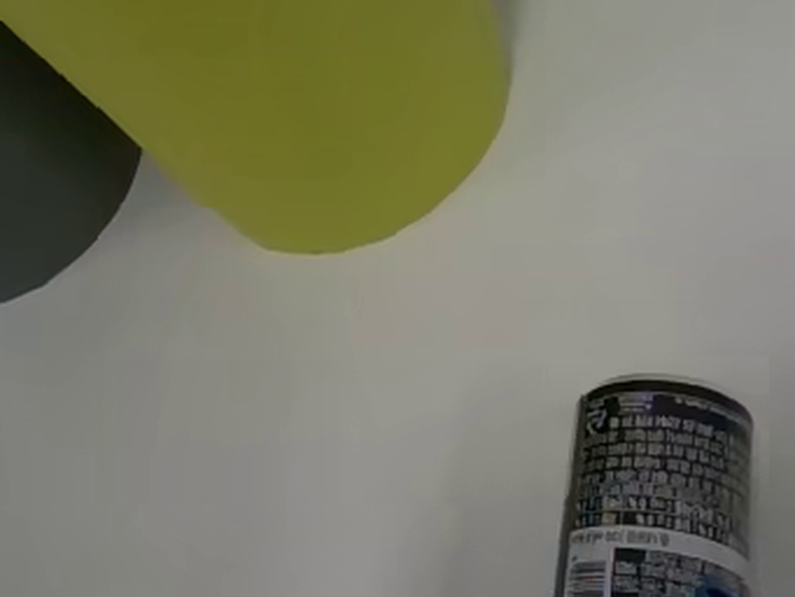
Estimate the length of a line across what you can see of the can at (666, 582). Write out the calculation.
Physical span ≈ 4.9 cm
Edges: (558, 576), (747, 587)
Span in pixels = √((747 − 558)² + (587 − 576)²) = 189 px
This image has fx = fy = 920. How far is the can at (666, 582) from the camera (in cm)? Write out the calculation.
Distance = focal length × physical span / span in pixels = 920 × 4.9 / 189 = 23.9 cm
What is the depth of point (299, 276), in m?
0.42
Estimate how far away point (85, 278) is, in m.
0.48
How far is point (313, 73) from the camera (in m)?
0.32
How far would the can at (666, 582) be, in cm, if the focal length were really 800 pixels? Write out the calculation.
Distance = focal length × physical span / span in pixels = 800 × 4.9 / 189 = 20.7 cm
